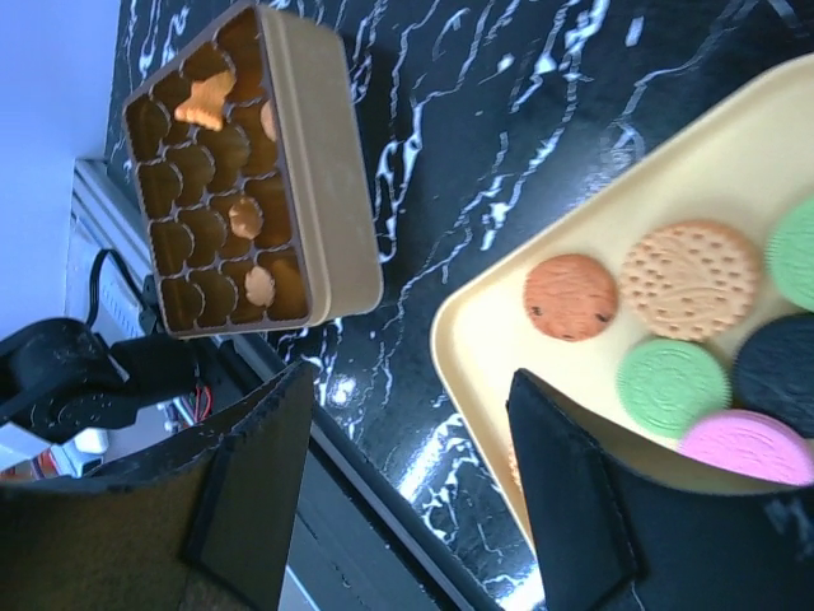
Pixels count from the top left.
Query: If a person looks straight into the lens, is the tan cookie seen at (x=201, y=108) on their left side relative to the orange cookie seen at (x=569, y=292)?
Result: no
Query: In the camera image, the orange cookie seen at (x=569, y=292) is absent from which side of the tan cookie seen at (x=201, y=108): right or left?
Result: left
